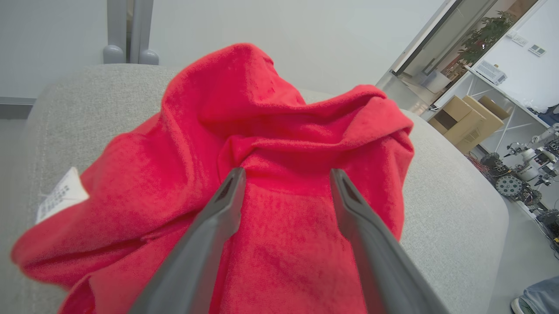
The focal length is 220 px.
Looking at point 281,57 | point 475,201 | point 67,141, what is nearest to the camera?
point 67,141

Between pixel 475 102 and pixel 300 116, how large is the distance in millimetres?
2548

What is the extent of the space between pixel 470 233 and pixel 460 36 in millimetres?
5078

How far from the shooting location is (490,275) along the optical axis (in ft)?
1.013

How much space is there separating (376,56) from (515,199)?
7.949ft

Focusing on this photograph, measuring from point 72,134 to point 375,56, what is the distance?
97.1 cm

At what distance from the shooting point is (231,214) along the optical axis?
85mm

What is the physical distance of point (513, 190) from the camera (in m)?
2.016

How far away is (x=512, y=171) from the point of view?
207.7cm

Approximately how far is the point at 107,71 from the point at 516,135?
3.651m

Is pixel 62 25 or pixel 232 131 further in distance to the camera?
pixel 62 25

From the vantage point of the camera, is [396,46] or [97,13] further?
[396,46]

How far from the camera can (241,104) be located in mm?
119

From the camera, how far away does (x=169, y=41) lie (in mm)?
512

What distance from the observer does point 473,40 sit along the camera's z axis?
3646 millimetres

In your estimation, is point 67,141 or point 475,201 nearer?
point 67,141

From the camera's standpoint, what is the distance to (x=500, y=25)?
128.43 inches

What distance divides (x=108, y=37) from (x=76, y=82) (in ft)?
0.986

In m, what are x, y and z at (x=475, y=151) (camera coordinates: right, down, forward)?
(2.397, -0.052, 2.539)

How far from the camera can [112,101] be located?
0.734ft

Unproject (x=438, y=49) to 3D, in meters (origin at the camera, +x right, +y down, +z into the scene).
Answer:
(2.859, -1.900, 3.739)

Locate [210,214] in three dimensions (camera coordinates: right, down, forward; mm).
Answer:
(-25, 22, 79)

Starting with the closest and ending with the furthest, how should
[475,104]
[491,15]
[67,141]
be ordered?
1. [67,141]
2. [475,104]
3. [491,15]
